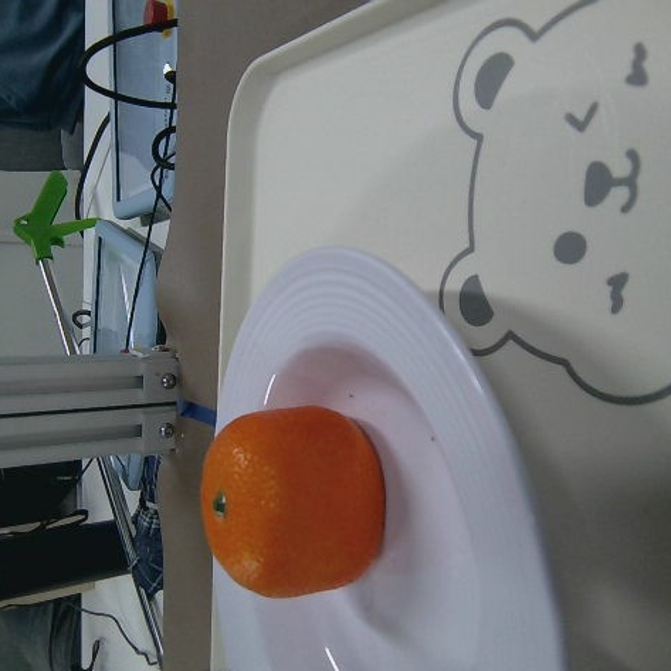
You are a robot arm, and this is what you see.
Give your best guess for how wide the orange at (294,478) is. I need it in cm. 6.4 cm
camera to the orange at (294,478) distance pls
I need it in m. 0.215 m
